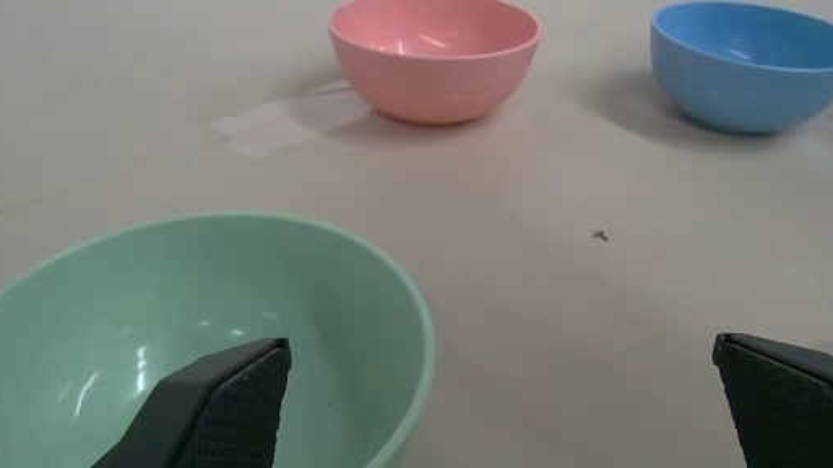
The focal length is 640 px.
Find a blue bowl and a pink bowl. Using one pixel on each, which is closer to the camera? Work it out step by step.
Blue bowl: pixel (799, 54), depth ≈ 42.7 cm
Pink bowl: pixel (471, 70), depth ≈ 35.4 cm
Depths: 35.4 < 42.7
Closer: pink bowl
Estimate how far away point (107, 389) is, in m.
0.209
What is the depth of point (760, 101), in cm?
36.7
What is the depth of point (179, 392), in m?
0.074
